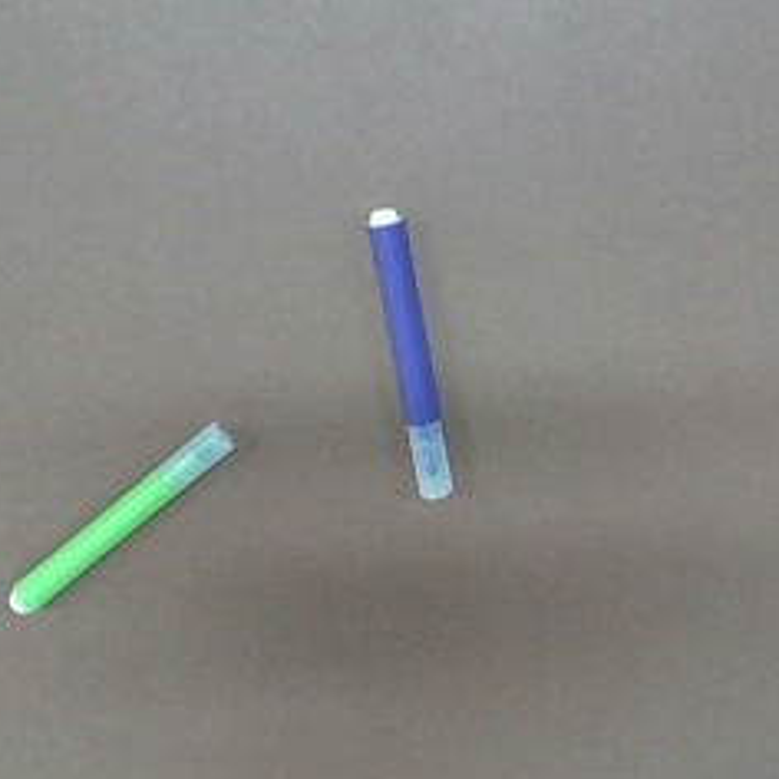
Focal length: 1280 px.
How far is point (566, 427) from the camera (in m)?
0.586
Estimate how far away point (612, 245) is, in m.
0.567
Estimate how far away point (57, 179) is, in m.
0.567
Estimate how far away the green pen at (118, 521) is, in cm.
62.8
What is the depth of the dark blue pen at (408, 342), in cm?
58.3
